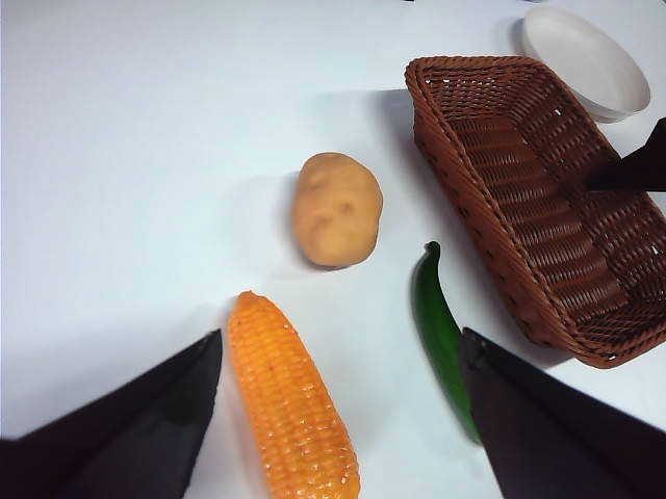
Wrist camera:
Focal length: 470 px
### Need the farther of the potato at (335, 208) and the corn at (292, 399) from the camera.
The potato

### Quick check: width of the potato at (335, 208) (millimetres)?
61 mm

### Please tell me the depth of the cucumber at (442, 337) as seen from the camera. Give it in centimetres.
33.0 cm

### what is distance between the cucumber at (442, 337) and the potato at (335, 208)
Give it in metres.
0.118 m

